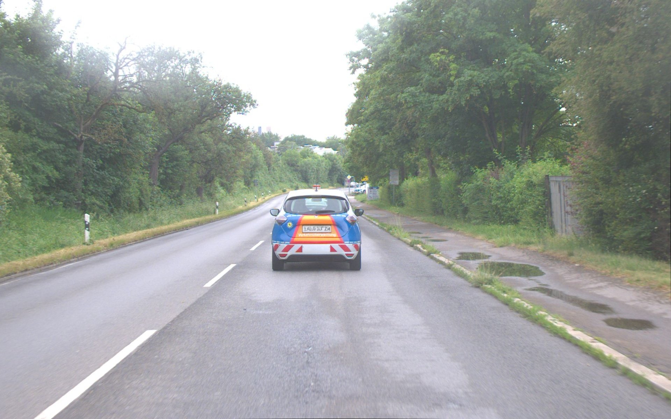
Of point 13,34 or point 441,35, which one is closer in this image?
point 13,34

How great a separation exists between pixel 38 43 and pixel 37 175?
216 inches

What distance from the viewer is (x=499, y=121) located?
49280 mm

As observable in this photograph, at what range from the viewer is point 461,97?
1794 inches

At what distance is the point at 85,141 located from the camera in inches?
1987

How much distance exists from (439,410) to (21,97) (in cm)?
4243

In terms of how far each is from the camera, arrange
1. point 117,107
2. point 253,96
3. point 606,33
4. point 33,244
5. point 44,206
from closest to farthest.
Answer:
point 606,33, point 33,244, point 44,206, point 117,107, point 253,96

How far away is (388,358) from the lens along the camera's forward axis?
1136 cm

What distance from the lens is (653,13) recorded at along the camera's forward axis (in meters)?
20.0

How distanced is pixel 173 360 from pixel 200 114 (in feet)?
195

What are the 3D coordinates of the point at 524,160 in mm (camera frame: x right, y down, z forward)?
(7768, -1833, 48775)

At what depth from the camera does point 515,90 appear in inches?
1883

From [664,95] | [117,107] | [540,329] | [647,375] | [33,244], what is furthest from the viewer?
[117,107]

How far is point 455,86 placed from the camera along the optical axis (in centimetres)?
4732

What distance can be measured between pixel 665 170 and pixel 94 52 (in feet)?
130

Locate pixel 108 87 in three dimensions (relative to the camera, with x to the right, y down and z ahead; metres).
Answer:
(-9.25, -4.80, 49.25)

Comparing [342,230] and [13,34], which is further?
[13,34]

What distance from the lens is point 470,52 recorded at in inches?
1897

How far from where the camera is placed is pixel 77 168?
165 ft

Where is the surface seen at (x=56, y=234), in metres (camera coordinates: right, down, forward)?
(-9.57, 0.99, 41.40)

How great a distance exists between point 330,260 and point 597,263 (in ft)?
16.5

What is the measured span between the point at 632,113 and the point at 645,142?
238 centimetres

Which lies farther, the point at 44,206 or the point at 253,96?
the point at 253,96
